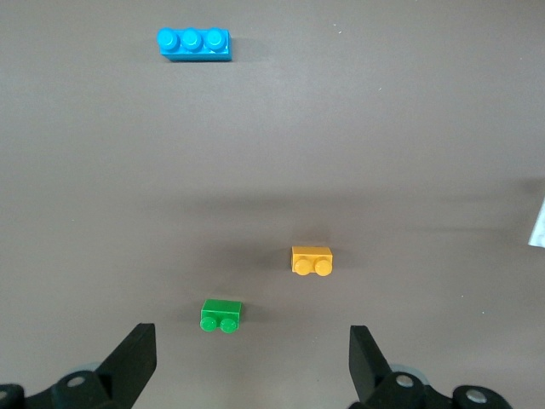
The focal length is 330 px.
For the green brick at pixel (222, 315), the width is 66 mm.
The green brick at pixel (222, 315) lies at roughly 541 mm from the camera.
